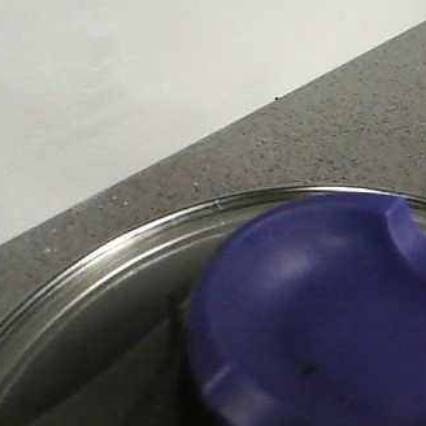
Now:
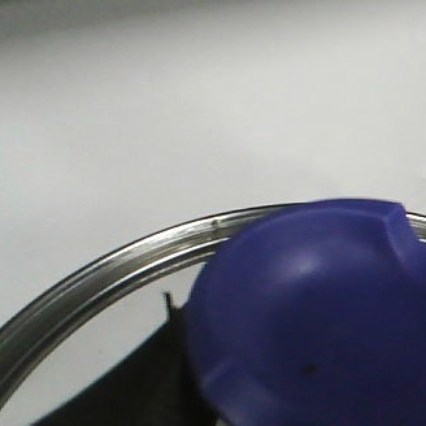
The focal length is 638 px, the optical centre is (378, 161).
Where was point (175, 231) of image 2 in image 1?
moved
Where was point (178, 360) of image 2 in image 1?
on the gripper
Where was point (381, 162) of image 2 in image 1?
[8, 8]
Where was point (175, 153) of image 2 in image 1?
out of view
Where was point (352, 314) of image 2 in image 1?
moved
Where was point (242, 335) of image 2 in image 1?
on the gripper
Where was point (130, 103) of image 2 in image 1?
out of view
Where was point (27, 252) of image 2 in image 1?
out of view
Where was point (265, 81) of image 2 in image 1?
out of view
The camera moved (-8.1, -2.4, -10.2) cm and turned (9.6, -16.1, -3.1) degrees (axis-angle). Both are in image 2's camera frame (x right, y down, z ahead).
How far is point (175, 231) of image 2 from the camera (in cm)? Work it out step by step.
Same point in image 1: it moved, so can't triangulate
Estimated depth ≈ 18.5 cm
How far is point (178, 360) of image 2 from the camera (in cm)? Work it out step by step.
Same point in image 1: it moves with the camera, so can't triangulate
Estimated depth ≈ 8.8 cm
